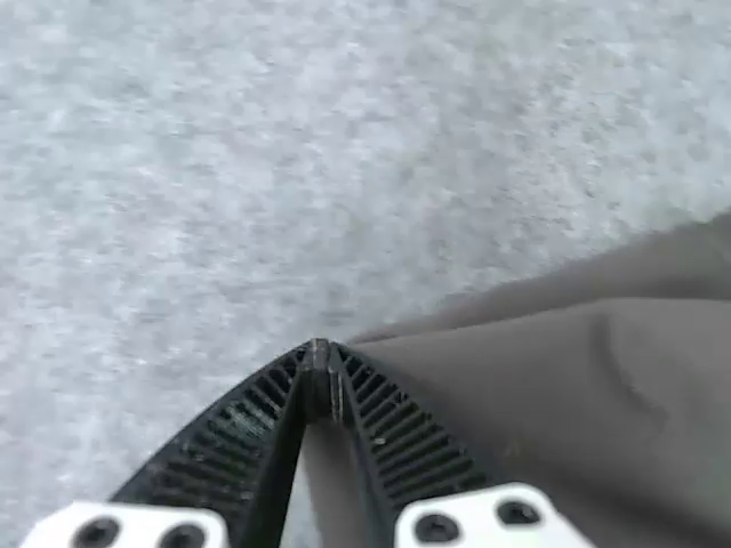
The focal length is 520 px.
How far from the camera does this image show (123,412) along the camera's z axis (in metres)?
0.140

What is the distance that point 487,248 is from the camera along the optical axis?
161 mm

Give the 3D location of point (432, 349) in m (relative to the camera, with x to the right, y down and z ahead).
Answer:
(0.022, 0.022, 0.141)

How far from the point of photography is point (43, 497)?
0.134 m

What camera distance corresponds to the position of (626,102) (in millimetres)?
175

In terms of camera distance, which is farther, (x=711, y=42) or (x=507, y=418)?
(x=711, y=42)

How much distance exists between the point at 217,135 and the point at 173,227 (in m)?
0.030

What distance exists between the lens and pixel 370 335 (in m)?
0.152

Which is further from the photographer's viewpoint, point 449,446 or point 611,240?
point 611,240

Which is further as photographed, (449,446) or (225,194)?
(225,194)

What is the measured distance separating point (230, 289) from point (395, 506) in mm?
87

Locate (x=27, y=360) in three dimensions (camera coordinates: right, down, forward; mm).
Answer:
(-86, 24, 138)

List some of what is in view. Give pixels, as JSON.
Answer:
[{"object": "shirt", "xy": [547, 400]}]

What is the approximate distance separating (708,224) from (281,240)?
0.138 metres

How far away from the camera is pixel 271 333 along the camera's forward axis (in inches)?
5.82

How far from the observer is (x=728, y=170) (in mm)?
177

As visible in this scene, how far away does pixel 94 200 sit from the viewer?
0.480 feet

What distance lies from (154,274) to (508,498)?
0.109 m
